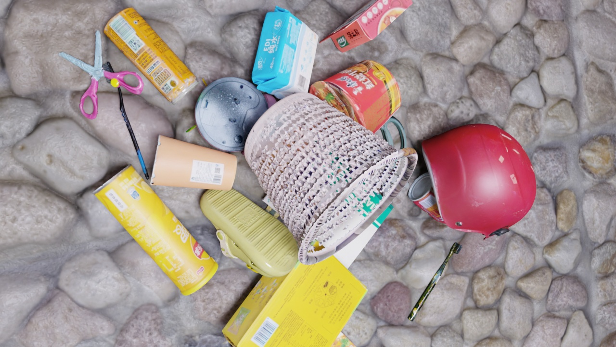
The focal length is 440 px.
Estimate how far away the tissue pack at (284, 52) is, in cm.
72.4
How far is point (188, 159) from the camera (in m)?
0.653
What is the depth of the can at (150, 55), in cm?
67.4
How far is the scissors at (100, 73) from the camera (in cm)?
66.1
